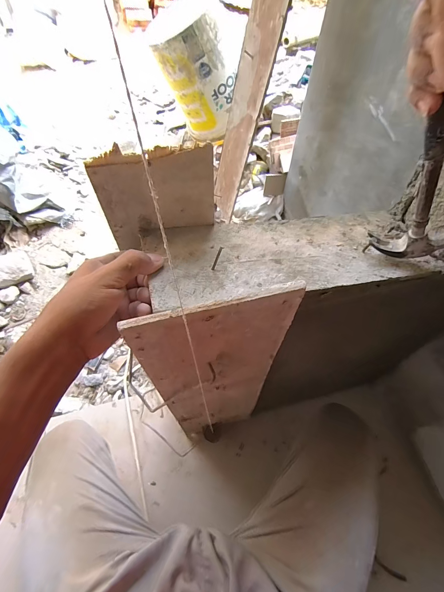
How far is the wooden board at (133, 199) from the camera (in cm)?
30.7
